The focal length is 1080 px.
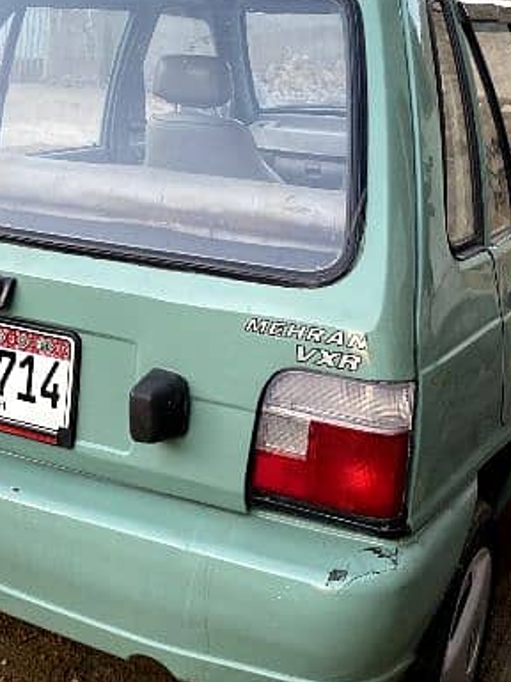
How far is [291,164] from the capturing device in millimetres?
2112

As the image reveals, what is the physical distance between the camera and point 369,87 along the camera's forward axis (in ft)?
6.30

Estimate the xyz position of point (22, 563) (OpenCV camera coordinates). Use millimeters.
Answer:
(-423, 401, 1984)

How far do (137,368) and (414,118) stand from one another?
660 millimetres

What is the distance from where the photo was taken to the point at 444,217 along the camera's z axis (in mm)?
1978

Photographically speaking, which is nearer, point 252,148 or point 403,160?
point 403,160

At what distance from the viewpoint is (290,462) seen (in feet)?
6.02

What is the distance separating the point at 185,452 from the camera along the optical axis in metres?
1.87

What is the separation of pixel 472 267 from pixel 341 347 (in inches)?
17.7

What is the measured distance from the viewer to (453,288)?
6.49 feet

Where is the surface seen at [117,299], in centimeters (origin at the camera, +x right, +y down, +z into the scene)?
(-24, -7, 188)

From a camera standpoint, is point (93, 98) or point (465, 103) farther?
point (93, 98)

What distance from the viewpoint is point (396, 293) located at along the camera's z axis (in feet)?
5.89

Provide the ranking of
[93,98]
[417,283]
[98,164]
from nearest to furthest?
1. [417,283]
2. [98,164]
3. [93,98]

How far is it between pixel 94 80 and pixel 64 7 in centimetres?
32

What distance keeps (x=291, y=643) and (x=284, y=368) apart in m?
0.44

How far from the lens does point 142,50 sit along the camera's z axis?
2.49 m

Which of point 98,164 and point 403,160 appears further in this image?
point 98,164

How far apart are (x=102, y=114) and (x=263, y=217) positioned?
0.85 metres

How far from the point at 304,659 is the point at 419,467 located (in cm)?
36

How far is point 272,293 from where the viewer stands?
182 cm

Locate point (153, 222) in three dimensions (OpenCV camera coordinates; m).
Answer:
(-0.19, -0.22, 1.99)

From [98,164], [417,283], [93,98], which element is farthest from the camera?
[93,98]
